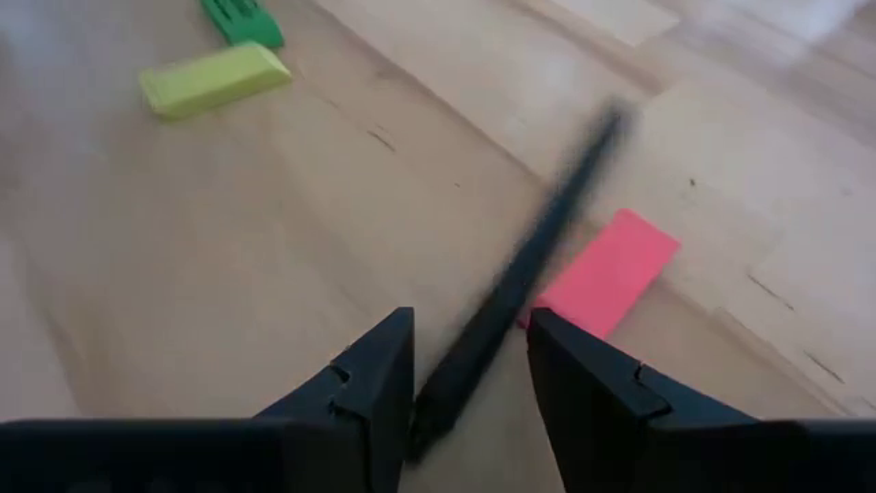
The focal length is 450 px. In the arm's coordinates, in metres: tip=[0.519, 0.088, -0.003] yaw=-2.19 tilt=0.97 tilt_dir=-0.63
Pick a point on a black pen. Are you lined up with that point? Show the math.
Black pen: at (533, 260)
Where the gripper would land if lowered vertically: (476, 331)
Error right in the picture ≈ 0.018 m
Error up in the picture ≈ 0.024 m
Picture right, in the arm's axes = (cos(yaw), sin(yaw)) = (cos(-2.19), sin(-2.19)) = (-0.580, -0.814)
Picture up, in the arm's axes = (-sin(yaw), cos(yaw)) = (0.814, -0.580)
Move = error right · picture right + error up · picture up = 0.018 · (-0.580, -0.814) + 0.024 · (0.814, -0.580) = (0.009, -0.029) m
Goal = tip + move = (0.519, 0.088) + (0.009, -0.029) = (0.528, 0.059) m
Length of the move = √(0.009² + (-0.029)²) = 0.030 m
Lined up (within 0.02 m)? 0.030 ≥ 0.02, so no
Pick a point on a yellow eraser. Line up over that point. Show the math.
Yellow eraser: at (212, 78)
Where the gripper would land if lowered vertically: (476, 331)
Error right in the picture ≈ -0.091 m
Error up in the picture ≈ 0.095 m
Picture right, in the arm's axes = (cos(yaw), sin(yaw)) = (cos(-2.19), sin(-2.19)) = (-0.580, -0.814)
Picture up, in the arm's axes = (-sin(yaw), cos(yaw)) = (0.814, -0.580)
Move = error right · picture right + error up · picture up = -0.091 · (-0.580, -0.814) + 0.095 · (0.814, -0.580) = (0.130, 0.019) m
Goal = tip + move = (0.519, 0.088) + (0.130, 0.019) = (0.649, 0.107) m
Length of the move = √(0.130² + 0.019²) = 0.131 m
Already lined up (within 0.02 m)? 0.131 ≥ 0.02, so no
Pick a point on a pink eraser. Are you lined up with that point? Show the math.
Pink eraser: at (611, 274)
Where the gripper would land if lowered vertically: (476, 331)
Error right in the picture ≈ 0.036 m
Error up in the picture ≈ 0.016 m
Picture right, in the arm's axes = (cos(yaw), sin(yaw)) = (cos(-2.19), sin(-2.19)) = (-0.580, -0.814)
Picture up, in the arm's axes = (-sin(yaw), cos(yaw)) = (0.814, -0.580)
Move = error right · picture right + error up · picture up = 0.036 · (-0.580, -0.814) + 0.016 · (0.814, -0.580) = (-0.008, -0.039) m
Goal = tip + move = (0.519, 0.088) + (-0.008, -0.039) = (0.511, 0.049) m
Length of the move = √((-0.008)² + (-0.039)²) = 0.040 m
Lined up (within 0.02 m)? 0.040 ≥ 0.02, so no
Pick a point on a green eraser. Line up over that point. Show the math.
Green eraser: at (245, 21)
Where the gripper would land if lowered vertically: (476, 331)
Error right in the picture ≈ -0.089 m
Error up in the picture ≈ 0.135 m
Picture right, in the arm's axes = (cos(yaw), sin(yaw)) = (cos(-2.19), sin(-2.19)) = (-0.580, -0.814)
Picture up, in the arm's axes = (-sin(yaw), cos(yaw)) = (0.814, -0.580)
Move = error right · picture right + error up · picture up = -0.089 · (-0.580, -0.814) + 0.135 · (0.814, -0.580) = (0.162, -0.006) m
Goal = tip + move = (0.519, 0.088) + (0.162, -0.006) = (0.681, 0.082) m
Length of the move = √(0.162² + (-0.006)²) = 0.162 m
Already lined up (within 0.02 m)? 0.162 ≥ 0.02, so no
